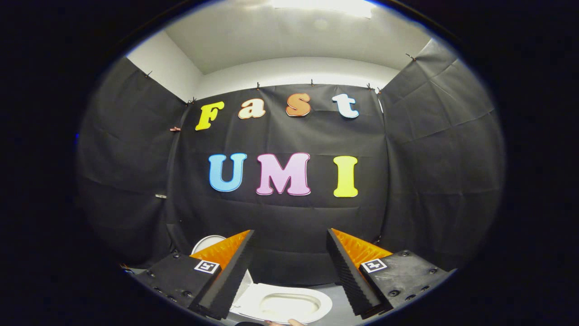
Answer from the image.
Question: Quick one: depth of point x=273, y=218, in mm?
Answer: 888 millimetres.

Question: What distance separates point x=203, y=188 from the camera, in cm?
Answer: 99.2 centimetres.

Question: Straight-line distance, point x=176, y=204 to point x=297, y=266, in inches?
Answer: 46.0 inches.

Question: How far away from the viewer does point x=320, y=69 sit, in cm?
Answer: 157.9 centimetres.

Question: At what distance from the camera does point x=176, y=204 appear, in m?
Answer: 0.993 metres.

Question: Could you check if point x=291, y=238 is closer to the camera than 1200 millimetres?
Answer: Yes.

